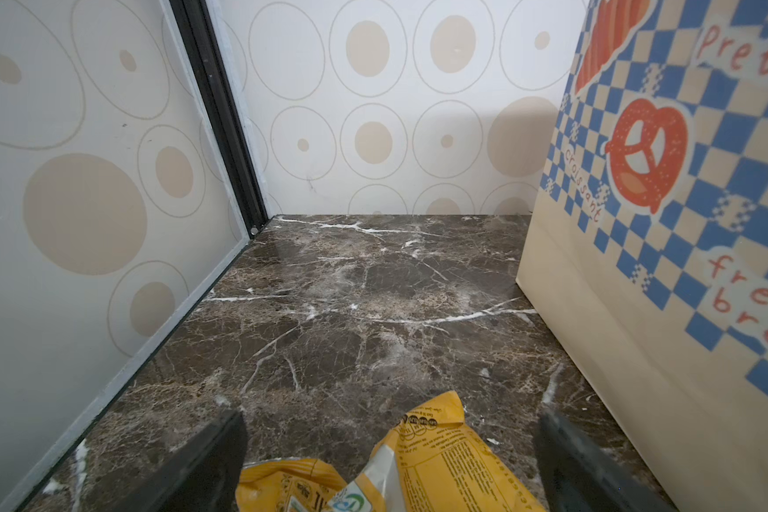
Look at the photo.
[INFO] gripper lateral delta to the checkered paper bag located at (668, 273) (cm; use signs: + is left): -13.9
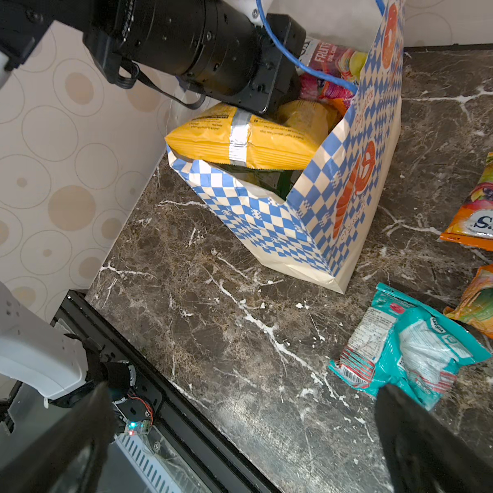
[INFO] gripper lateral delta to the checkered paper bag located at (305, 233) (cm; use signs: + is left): -5.2
